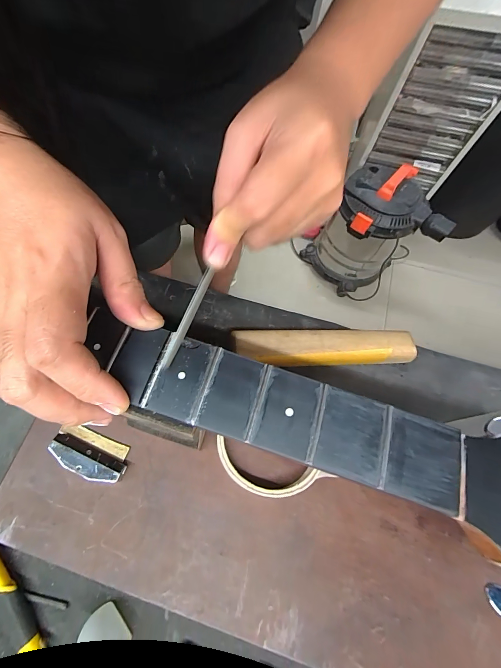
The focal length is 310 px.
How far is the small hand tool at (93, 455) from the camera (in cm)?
25.1
